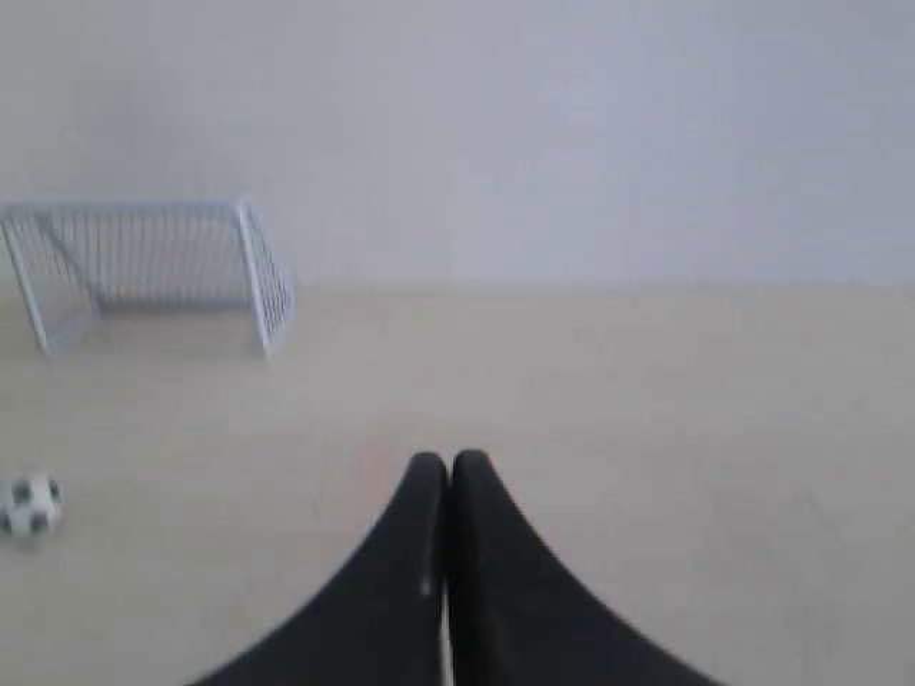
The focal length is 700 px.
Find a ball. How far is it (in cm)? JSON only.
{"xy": [29, 506], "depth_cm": 42.8}
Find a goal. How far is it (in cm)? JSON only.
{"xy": [150, 273], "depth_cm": 68.5}
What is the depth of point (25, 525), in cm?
42.6
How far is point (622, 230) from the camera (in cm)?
66.7
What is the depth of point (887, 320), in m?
0.63
